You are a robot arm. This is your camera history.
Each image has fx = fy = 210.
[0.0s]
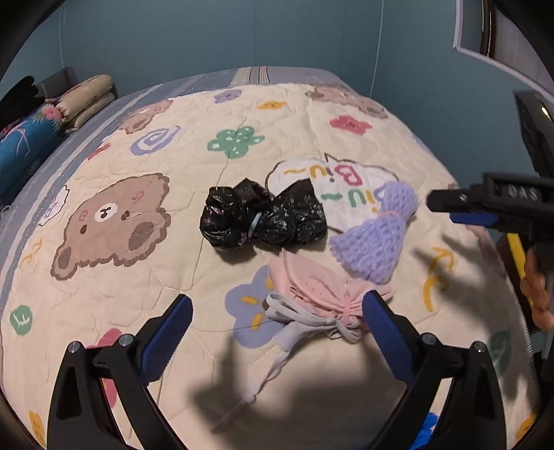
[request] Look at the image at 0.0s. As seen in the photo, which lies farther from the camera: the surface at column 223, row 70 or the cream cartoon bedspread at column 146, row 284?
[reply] the surface at column 223, row 70
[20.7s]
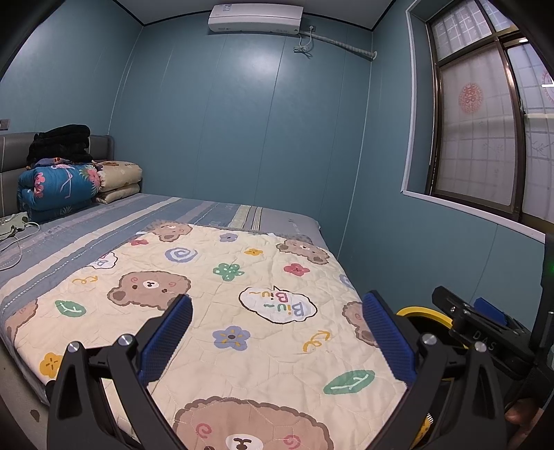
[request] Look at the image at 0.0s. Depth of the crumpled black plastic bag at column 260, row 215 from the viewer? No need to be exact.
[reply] 8 inches
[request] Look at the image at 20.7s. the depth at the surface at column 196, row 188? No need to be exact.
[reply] 74 inches
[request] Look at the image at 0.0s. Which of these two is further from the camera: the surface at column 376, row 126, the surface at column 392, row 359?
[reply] the surface at column 376, row 126
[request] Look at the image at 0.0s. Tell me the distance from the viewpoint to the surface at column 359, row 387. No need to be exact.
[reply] 5 inches
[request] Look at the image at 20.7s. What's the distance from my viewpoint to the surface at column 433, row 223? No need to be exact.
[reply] 29 inches
